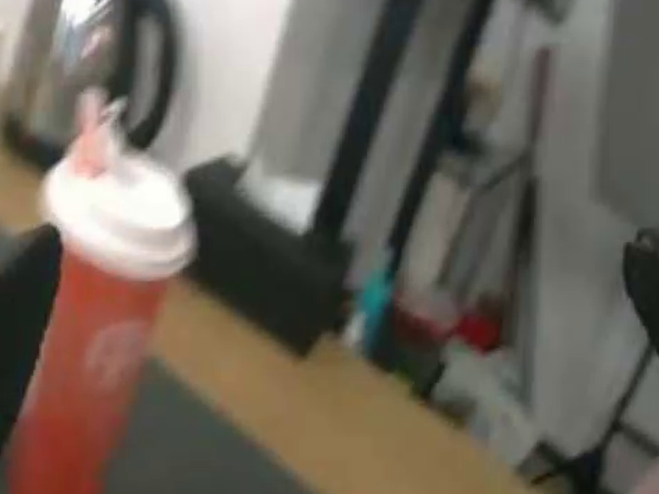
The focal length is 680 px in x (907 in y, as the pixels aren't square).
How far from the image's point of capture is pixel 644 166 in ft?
5.663

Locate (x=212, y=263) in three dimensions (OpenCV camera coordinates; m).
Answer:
(-0.141, 0.015, 0.796)

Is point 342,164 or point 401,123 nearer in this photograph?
point 342,164

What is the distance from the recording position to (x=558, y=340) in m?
3.042

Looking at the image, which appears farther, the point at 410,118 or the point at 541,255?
the point at 541,255

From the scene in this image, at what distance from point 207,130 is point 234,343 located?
10.39 inches

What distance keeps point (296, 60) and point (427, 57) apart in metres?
0.407

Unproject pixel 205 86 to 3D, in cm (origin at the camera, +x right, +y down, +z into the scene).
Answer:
(-17.1, -16.2, 90.6)

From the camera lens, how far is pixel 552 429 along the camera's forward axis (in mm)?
3078

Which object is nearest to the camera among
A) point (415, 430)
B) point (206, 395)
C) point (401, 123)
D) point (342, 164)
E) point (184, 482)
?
point (184, 482)

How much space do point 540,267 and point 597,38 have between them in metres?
0.756

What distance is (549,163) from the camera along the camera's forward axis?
115.76 inches

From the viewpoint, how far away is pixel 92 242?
364 mm

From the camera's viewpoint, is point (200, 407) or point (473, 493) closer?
point (200, 407)

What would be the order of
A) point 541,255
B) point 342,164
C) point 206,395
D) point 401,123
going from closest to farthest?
point 206,395
point 342,164
point 401,123
point 541,255

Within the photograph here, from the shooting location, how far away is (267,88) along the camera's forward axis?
2.875 feet

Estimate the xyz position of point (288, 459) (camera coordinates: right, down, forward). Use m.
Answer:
(-0.040, 0.150, 0.635)

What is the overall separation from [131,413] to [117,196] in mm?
234

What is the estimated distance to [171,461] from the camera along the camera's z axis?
55.4 cm

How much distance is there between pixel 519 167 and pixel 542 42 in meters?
0.382

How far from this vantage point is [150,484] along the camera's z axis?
52.4 cm

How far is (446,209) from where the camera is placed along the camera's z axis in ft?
6.093

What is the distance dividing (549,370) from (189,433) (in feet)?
8.928
